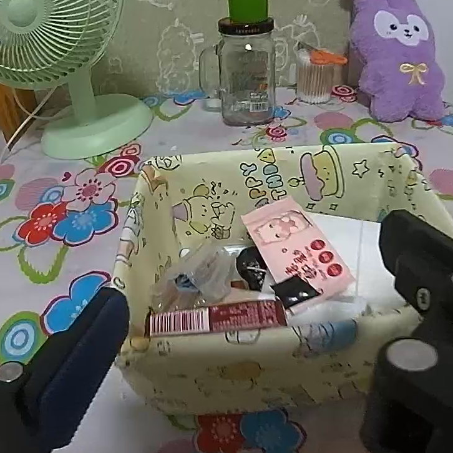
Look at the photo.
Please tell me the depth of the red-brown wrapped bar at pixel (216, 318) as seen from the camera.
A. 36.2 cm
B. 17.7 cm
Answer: B
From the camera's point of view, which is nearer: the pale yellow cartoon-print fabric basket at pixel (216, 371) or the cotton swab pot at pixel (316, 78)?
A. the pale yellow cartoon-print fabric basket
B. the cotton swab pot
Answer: A
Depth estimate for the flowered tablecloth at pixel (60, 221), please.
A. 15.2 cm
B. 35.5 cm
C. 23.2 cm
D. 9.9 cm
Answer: B
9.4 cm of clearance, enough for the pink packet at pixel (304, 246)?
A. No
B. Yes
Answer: B
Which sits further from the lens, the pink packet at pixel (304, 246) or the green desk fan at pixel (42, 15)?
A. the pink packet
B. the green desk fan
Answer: B
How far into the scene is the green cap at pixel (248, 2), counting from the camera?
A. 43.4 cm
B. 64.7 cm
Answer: A
